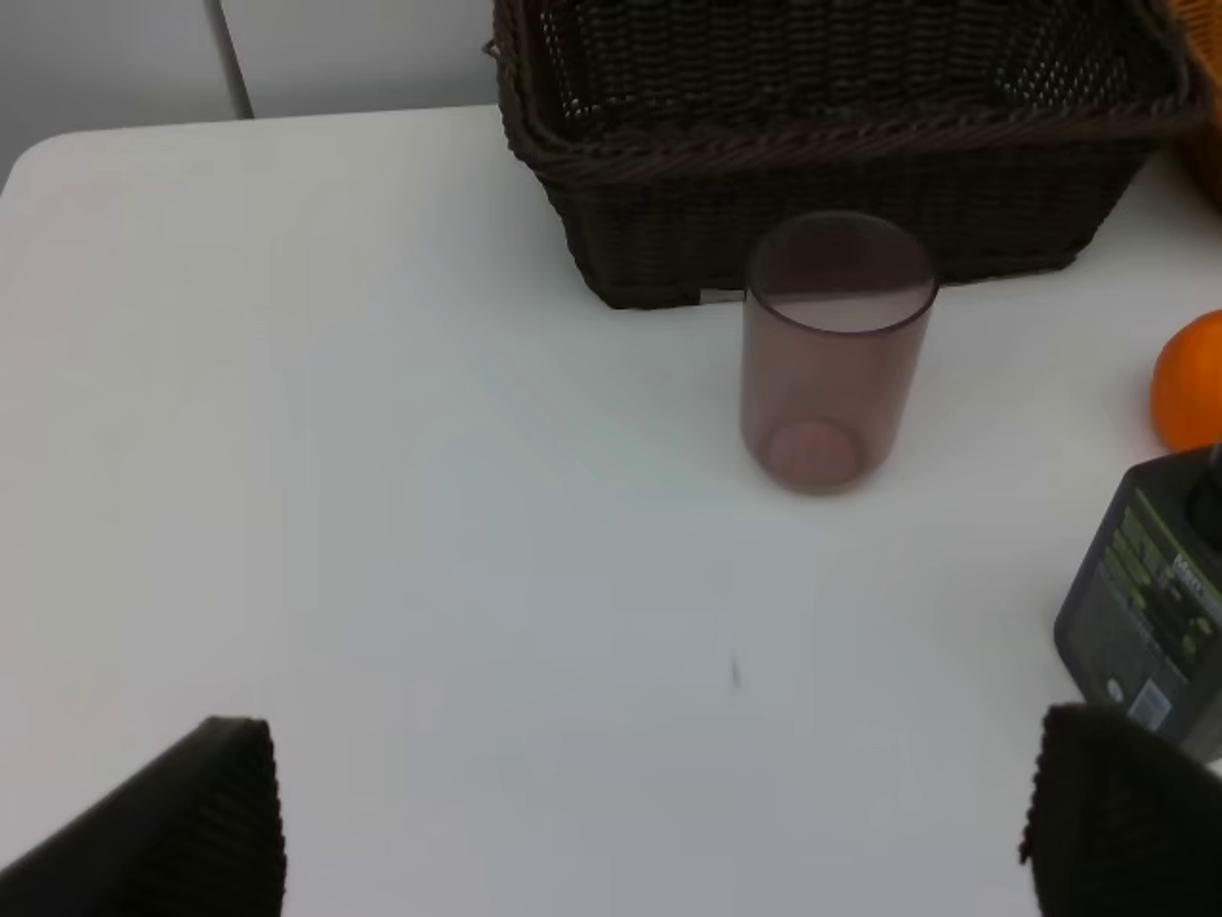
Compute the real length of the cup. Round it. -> approximately 0.11 m
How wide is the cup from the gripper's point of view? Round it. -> approximately 0.06 m
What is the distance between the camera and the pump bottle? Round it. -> approximately 0.36 m
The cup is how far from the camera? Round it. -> approximately 0.41 m
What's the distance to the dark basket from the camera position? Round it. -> approximately 0.50 m
